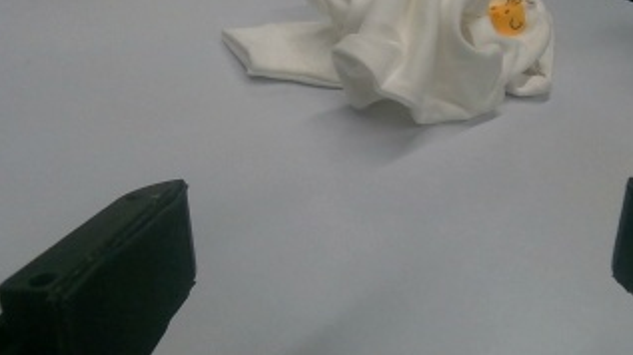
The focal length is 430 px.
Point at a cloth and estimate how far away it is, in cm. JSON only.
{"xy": [432, 38], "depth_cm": 22.6}
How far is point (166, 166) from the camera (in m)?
0.197
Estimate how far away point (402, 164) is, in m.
0.224
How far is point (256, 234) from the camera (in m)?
0.176
